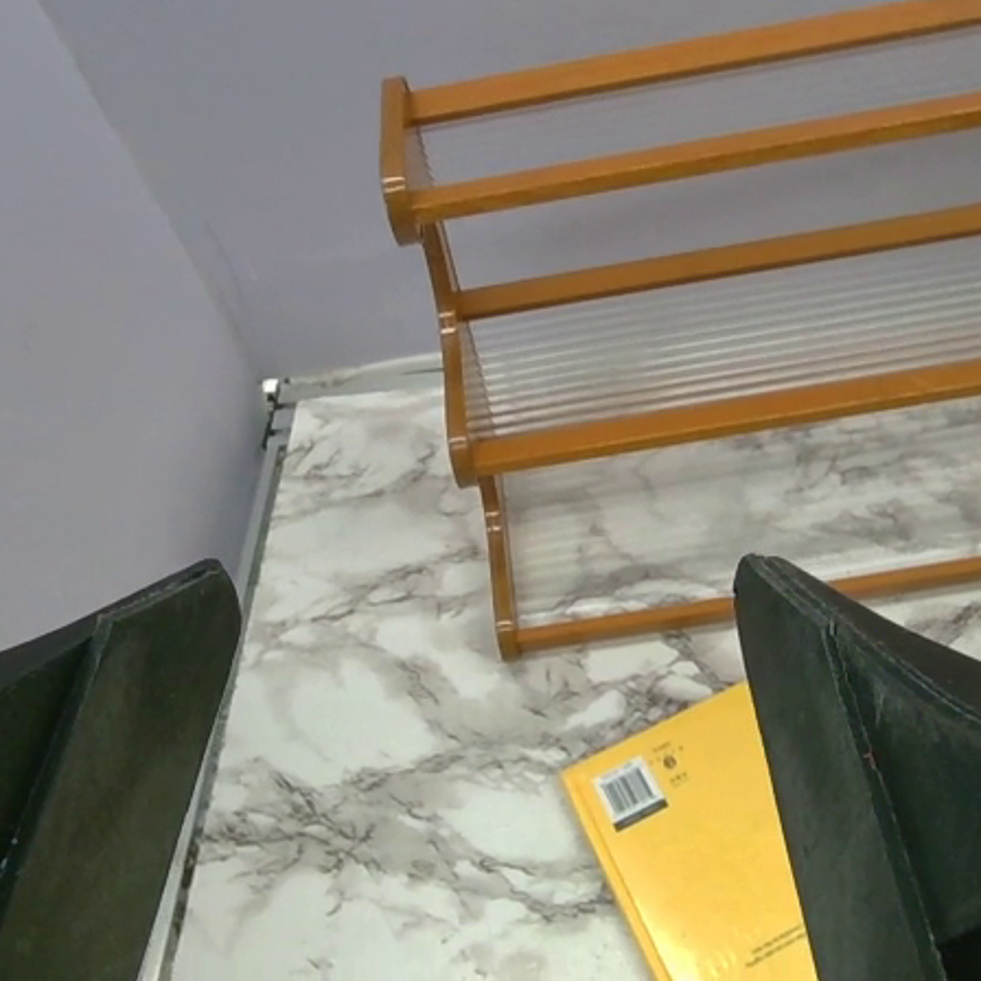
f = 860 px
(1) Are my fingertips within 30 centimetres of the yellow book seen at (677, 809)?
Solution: No
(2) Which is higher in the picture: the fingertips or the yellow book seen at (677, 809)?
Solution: The fingertips
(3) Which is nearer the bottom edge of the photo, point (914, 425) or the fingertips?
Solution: The fingertips
